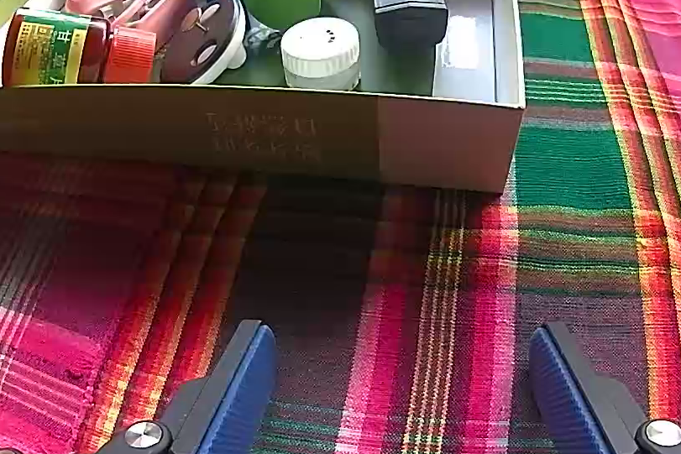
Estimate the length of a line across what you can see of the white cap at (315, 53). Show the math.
True size ≈ 2.6 cm
Edge pixels: (281, 53), (359, 53)
Size in the image = 359 - 281 = 78 px
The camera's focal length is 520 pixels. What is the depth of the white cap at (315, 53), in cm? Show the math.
Distance from the camera = focal length × true size / size in the image = 520 × 2.6 / 78 = 17.3 cm
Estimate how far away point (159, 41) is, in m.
0.20
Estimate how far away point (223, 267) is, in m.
0.14
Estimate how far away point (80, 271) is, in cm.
13.6
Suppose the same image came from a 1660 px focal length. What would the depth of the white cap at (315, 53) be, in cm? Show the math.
Distance from the camera = focal length × true size / size in the image = 1660 × 2.6 / 78 = 55.3 cm
